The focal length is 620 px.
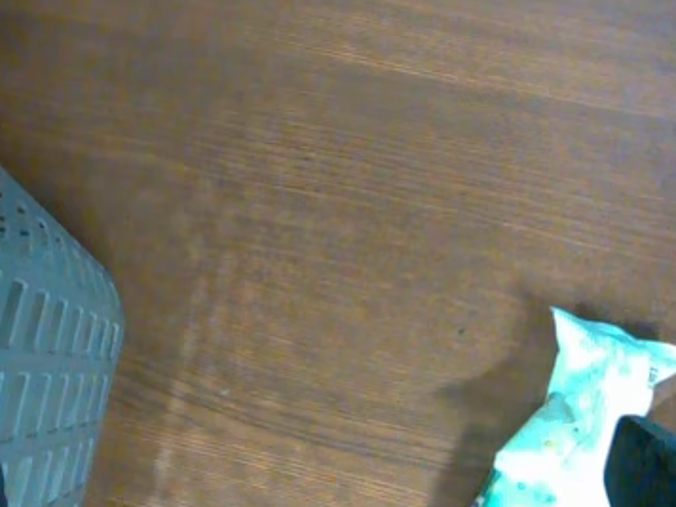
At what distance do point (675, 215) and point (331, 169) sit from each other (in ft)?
0.78

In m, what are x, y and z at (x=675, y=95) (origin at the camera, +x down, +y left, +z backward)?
(-0.113, -0.240, -0.447)

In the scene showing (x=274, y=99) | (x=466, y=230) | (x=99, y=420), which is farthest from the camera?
(x=274, y=99)

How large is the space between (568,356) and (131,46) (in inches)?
15.37

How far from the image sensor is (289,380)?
40.9 centimetres

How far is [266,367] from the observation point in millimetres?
412

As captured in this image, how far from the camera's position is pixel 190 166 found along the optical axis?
448 millimetres

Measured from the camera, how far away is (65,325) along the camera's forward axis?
11.71 inches

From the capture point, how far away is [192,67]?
46.7 cm

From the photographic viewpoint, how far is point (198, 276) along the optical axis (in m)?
0.43

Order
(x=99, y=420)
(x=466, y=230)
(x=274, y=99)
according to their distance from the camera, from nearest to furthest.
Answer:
1. (x=99, y=420)
2. (x=466, y=230)
3. (x=274, y=99)

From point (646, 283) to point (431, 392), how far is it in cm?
16.0

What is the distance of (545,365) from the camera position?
0.41 meters

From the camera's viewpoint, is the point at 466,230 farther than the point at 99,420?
Yes

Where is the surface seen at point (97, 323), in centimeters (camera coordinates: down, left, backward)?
(4.0, 13.9, -35.0)

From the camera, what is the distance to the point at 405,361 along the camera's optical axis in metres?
0.41

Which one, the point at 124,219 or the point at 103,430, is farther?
the point at 124,219

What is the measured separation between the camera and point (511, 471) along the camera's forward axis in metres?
0.37

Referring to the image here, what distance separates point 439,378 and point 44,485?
9.40 inches

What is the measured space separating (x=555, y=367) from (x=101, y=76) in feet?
1.28

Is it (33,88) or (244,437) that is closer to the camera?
(244,437)

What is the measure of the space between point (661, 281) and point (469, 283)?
0.12m

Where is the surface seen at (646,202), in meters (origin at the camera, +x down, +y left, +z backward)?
(-0.035, -0.211, -0.430)
